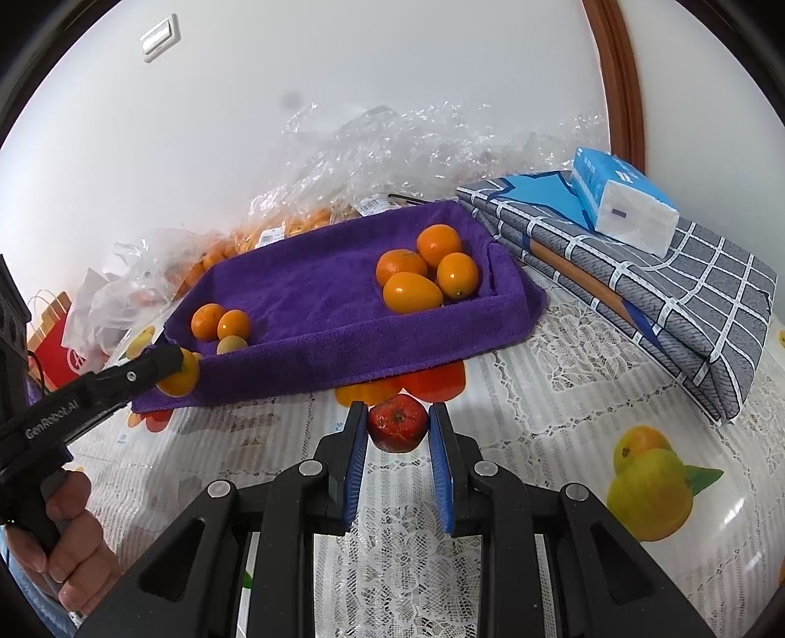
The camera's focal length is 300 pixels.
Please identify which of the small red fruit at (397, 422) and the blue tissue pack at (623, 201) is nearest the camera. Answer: The small red fruit.
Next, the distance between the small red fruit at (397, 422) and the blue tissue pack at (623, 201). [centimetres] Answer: 26.1 cm.
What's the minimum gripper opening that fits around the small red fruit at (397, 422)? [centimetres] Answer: 2.4 cm.
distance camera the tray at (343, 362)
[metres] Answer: 0.181 m.
